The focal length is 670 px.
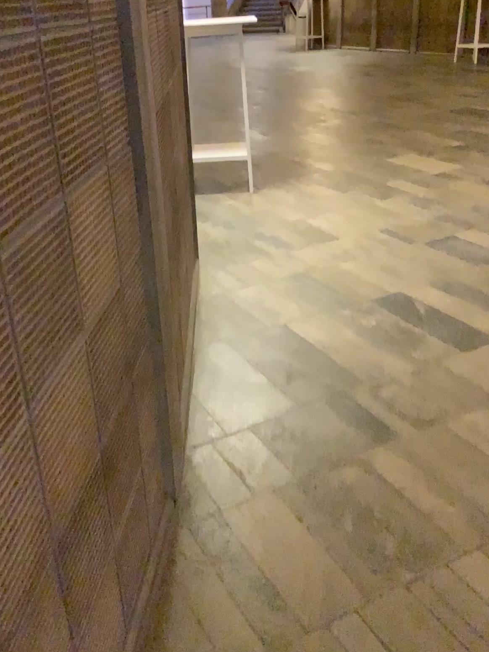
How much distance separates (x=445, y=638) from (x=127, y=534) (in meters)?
0.76

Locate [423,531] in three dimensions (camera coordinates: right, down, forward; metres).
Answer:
(0.49, 0.56, 1.87)

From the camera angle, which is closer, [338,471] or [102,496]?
[102,496]

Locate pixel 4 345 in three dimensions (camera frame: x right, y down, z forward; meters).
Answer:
(-0.32, 0.03, 0.88)

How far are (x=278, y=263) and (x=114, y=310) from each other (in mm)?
2271

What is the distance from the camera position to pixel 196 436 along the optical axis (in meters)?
2.26

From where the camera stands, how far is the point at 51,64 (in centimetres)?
102

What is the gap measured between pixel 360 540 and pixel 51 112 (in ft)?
4.49

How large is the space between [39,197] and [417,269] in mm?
2755

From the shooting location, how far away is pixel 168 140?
279 cm

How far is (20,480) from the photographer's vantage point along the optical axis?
3.11ft

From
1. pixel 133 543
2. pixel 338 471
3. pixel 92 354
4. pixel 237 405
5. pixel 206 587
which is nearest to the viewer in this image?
pixel 92 354

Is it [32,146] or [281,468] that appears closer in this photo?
[32,146]

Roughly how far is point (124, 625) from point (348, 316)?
1.81 meters

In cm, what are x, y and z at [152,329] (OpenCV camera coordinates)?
(-24, 1, 173)

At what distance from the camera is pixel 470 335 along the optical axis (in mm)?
2819

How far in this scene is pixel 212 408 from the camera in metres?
2.41

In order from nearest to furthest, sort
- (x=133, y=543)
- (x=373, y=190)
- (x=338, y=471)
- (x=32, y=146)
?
(x=32, y=146)
(x=133, y=543)
(x=338, y=471)
(x=373, y=190)

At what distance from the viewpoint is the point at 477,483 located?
202 cm

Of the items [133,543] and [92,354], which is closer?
[92,354]

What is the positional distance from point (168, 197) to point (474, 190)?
8.75 ft

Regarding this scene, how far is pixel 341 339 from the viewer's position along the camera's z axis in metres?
2.84

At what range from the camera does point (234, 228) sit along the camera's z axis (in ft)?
13.6
